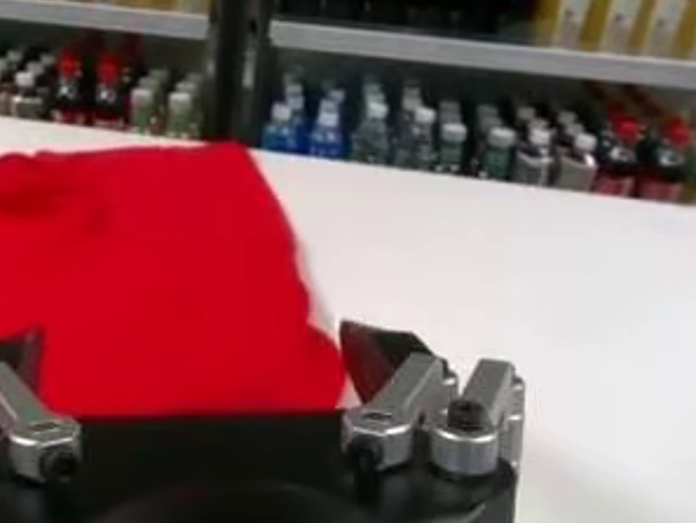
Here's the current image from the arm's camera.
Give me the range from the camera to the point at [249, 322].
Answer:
approx. 37.2 centimetres
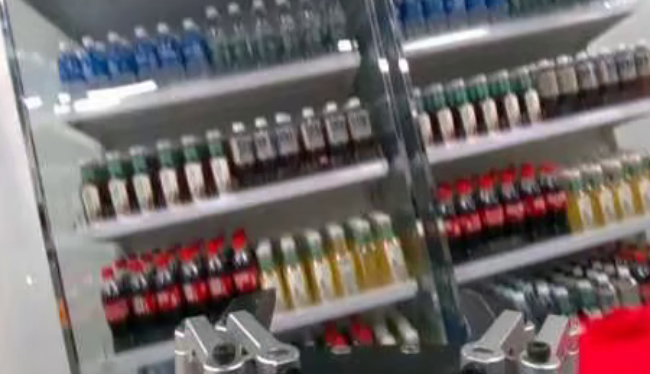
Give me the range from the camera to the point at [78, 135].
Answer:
approx. 130.6 centimetres
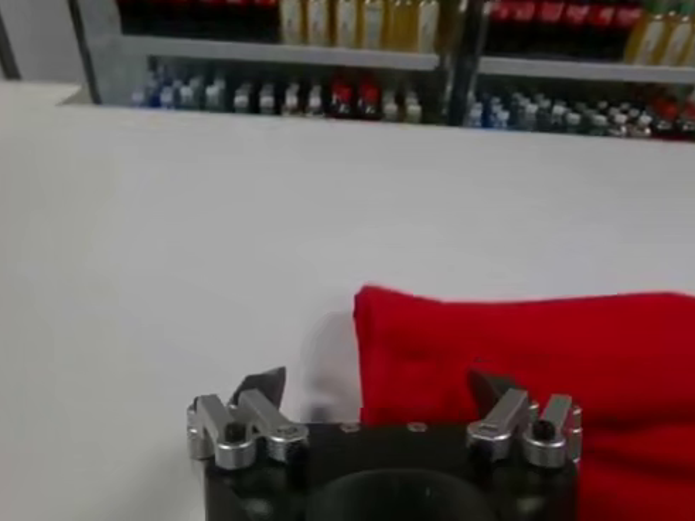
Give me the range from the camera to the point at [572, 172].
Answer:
approx. 52.1 centimetres
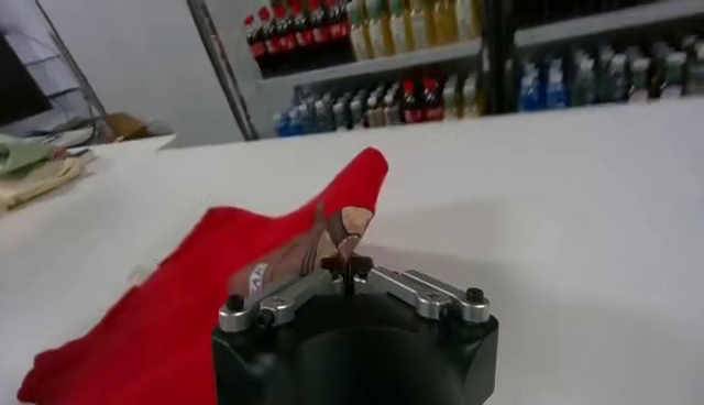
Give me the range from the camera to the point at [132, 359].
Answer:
approx. 30.5 centimetres
